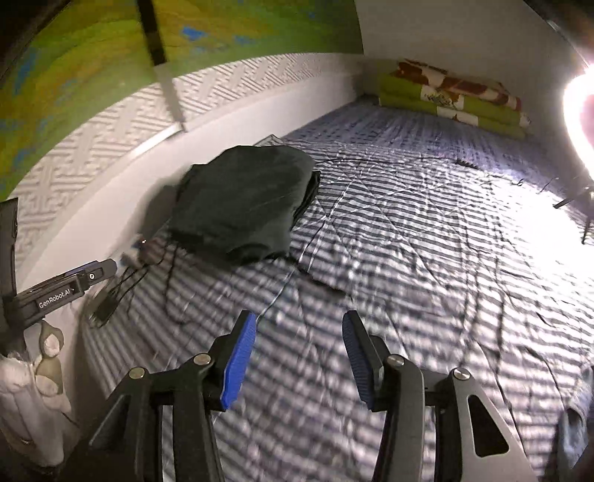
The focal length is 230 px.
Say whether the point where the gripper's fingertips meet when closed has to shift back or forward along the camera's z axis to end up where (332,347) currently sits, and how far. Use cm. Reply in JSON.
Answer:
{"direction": "forward", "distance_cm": 12.7}

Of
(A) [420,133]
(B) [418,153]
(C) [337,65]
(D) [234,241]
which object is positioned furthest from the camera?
(C) [337,65]

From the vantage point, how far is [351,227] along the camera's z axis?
15.52 inches

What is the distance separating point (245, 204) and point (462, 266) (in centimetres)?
38.9

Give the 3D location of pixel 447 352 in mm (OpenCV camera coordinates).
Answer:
(184, 122, 210)

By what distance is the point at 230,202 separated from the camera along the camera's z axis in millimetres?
411

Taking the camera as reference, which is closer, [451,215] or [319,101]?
[451,215]

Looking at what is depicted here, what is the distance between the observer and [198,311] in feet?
1.088

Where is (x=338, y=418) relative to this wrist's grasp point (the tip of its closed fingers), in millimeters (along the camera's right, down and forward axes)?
(46, 144, 65)

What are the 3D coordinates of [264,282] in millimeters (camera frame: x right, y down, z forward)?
(-48, 47, 348)

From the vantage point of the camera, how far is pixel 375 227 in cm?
38.2

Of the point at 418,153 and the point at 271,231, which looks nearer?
the point at 271,231

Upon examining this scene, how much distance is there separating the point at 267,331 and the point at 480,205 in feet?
1.617

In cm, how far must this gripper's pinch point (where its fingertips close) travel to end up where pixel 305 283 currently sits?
20.2

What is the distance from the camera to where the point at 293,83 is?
2.459 ft

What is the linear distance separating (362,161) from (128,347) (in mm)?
691

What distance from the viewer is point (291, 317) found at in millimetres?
297

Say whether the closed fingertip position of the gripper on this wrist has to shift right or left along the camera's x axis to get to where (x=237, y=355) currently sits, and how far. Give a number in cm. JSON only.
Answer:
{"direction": "left", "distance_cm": 2.5}

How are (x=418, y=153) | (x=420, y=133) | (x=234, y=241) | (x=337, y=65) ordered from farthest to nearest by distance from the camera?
(x=337, y=65) > (x=420, y=133) > (x=418, y=153) > (x=234, y=241)

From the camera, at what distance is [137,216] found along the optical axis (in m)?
0.506

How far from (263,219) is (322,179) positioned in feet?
0.746

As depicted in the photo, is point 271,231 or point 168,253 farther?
point 168,253

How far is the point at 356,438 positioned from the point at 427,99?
1452 millimetres

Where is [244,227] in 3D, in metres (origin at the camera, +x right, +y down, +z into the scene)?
(-0.085, -0.041, 0.369)

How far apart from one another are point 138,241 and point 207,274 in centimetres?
26.5

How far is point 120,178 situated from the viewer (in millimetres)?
426

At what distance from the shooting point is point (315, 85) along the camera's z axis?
944mm
